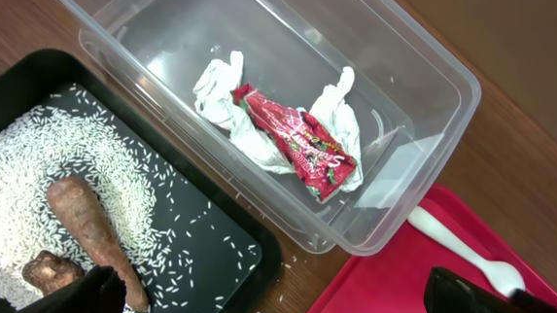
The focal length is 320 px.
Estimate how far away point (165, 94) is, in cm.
21.3
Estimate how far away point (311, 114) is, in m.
0.322
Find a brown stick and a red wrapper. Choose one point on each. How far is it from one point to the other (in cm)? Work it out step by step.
Brown stick: at (90, 229), depth ≈ 24.9 cm
Red wrapper: at (298, 142), depth ≈ 29.9 cm
Difference across the image ≈ 18.4 cm
Depth difference = 29.9 - 24.9 = 5.0 cm
Total distance = √(difference across the image² + depth difference²) = √(18.4² + 5.0²) = 19.1 cm
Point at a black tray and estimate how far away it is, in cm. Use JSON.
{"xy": [236, 250], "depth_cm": 29.5}
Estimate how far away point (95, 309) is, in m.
0.082
